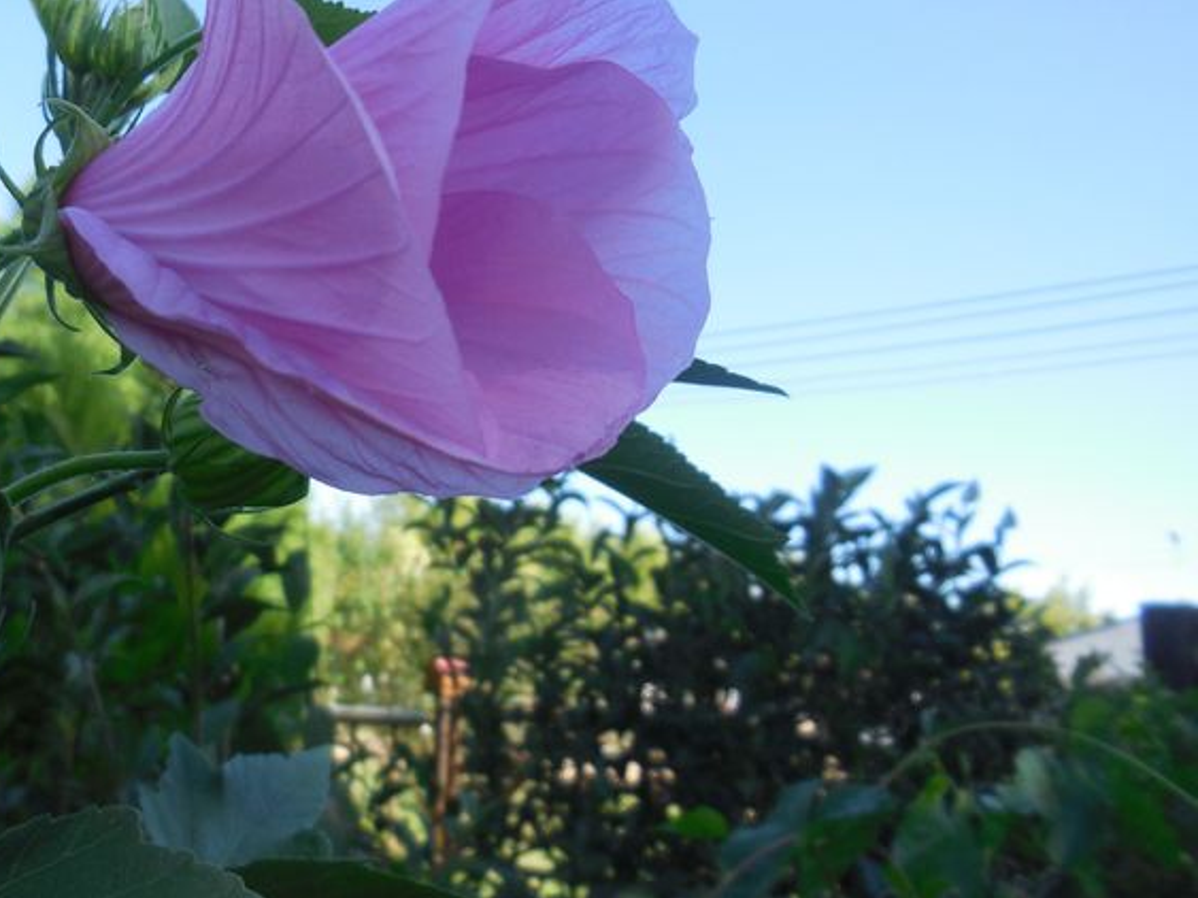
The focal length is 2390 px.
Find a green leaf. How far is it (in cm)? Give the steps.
Pixel: (692, 505)
Edge pixels: (611, 447), (801, 603)
Size in the image = √((801 - 611)² + (603 - 447)²) = 246 px
Actual size ≈ 4.5 cm
Depth = focal length × actual size / size in the image = 2390 × 4.5 / 246 = 43.7 cm
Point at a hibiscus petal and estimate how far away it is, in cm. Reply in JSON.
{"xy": [271, 220], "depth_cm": 34.8}
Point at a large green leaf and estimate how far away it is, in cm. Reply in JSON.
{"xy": [98, 884], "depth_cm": 37.2}
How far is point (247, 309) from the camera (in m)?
0.348
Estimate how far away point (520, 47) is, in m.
0.379
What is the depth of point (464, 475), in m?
0.340
